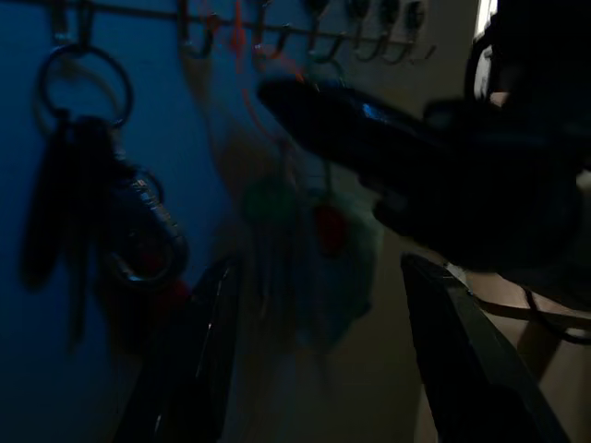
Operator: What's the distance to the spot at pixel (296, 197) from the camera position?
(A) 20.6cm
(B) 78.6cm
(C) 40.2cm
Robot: A
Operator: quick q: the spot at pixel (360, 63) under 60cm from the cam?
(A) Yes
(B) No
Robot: A
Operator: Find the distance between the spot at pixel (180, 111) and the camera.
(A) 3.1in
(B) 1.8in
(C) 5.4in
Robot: C
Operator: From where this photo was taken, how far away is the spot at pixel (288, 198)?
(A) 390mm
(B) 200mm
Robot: B
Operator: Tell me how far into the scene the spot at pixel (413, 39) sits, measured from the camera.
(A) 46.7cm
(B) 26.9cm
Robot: B
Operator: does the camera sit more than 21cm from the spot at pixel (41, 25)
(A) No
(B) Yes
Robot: A
